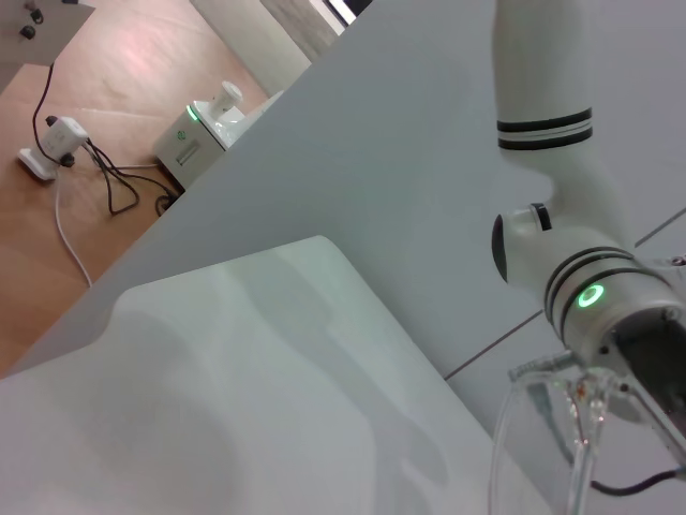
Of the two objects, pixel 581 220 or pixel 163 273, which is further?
pixel 163 273

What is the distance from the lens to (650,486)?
0.69 m

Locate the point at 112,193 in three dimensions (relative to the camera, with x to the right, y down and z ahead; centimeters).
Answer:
(-56.6, -15.8, 155.0)

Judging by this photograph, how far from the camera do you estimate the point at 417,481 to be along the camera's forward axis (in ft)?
1.72

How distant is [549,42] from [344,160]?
0.33m

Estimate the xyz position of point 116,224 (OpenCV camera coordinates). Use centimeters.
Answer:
(-53.4, -8.1, 148.9)

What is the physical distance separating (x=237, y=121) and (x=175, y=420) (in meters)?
1.57

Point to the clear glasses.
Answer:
(568, 430)

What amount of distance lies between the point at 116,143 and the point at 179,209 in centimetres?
103.2

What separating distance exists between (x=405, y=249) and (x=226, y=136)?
115.3cm

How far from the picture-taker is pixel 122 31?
214.0 centimetres

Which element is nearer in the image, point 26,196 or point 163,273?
point 163,273

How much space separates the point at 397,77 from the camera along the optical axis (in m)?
0.67

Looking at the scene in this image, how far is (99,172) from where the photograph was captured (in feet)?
5.13

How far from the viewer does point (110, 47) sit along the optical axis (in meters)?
2.01

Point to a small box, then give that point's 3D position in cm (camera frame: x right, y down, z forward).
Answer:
[205, 129], at (-38.0, -34.3, 170.5)

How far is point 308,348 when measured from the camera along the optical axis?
0.51 meters

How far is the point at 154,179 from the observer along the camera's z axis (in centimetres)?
173.4

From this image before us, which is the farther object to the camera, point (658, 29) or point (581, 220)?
point (658, 29)
